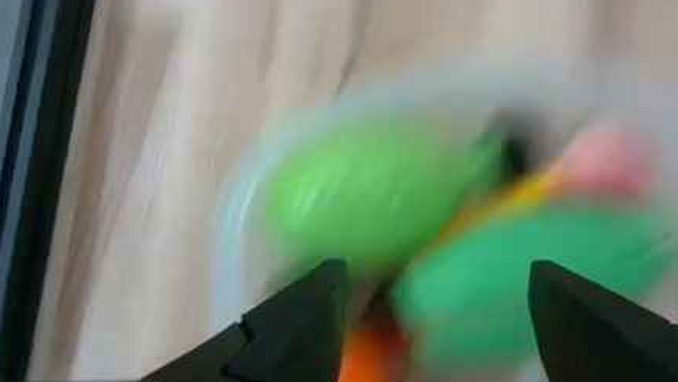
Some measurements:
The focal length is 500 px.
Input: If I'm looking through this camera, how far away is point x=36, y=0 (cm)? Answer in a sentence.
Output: Along the camera's viewing axis, point x=36, y=0 is 27.8 centimeters out.
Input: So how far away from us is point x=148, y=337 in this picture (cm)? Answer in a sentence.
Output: The depth of point x=148, y=337 is 26.7 centimeters.
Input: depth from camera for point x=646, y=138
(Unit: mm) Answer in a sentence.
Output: Relative to the camera, point x=646, y=138 sits at a depth of 225 millimeters.
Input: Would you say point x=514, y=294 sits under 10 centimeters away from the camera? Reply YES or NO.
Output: NO.
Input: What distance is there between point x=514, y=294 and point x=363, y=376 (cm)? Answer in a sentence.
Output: The segment joining point x=514, y=294 and point x=363, y=376 has a length of 7.8 centimeters.
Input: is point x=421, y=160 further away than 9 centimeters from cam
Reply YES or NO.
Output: YES.
